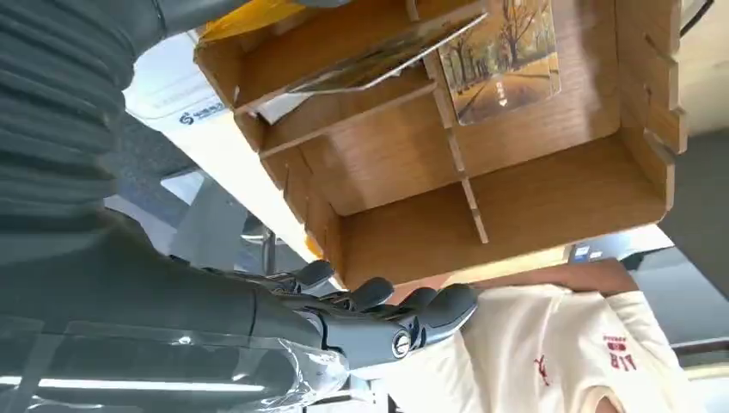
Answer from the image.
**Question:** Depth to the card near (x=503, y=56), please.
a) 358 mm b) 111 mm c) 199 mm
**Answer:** c)

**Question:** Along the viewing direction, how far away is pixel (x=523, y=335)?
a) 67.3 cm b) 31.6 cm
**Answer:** a)

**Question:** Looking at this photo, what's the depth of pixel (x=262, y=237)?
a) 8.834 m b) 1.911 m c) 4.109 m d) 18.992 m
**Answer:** b)

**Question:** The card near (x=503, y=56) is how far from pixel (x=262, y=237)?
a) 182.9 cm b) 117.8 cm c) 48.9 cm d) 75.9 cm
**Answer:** a)

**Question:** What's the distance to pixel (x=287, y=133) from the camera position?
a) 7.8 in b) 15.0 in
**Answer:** a)

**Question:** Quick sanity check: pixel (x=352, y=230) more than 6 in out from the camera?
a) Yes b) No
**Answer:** a)

